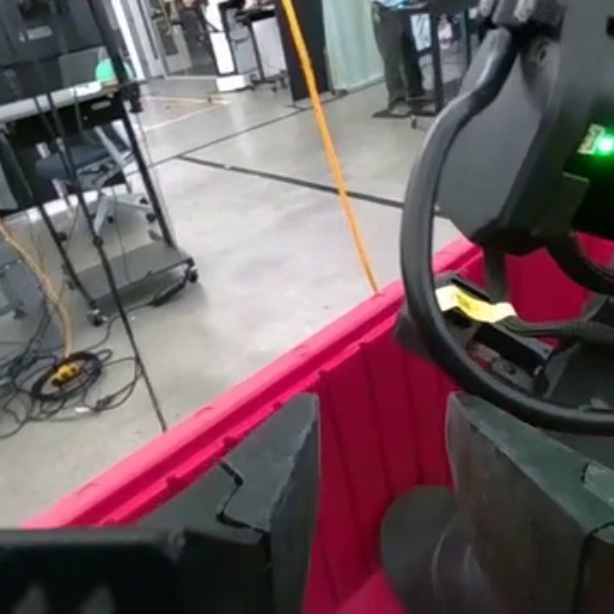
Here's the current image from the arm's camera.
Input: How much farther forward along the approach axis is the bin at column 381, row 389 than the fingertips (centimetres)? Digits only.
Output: 21.4
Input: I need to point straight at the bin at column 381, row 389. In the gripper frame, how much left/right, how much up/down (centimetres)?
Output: right: 2.1 / down: 10.9
